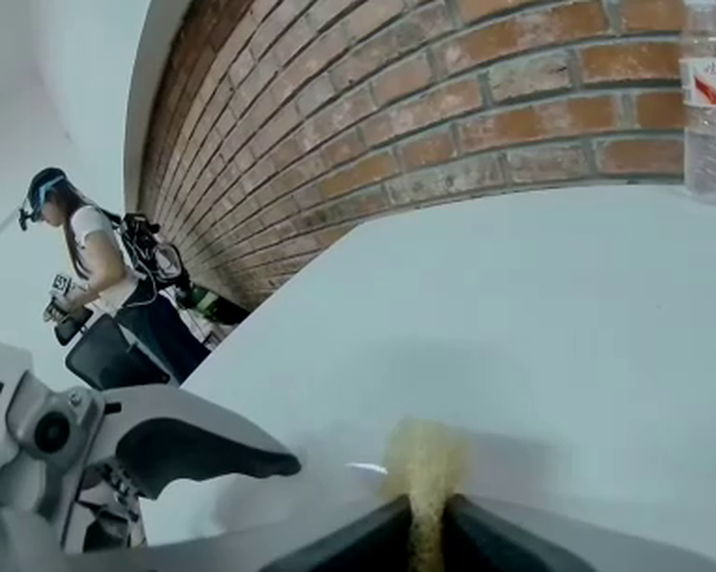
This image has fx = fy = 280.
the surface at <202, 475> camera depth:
14.5 centimeters
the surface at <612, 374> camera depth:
9.9 centimeters
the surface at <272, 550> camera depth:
11.9 centimeters
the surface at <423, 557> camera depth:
7.3 centimeters
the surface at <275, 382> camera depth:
26.1 centimeters
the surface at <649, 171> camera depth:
23.8 centimeters
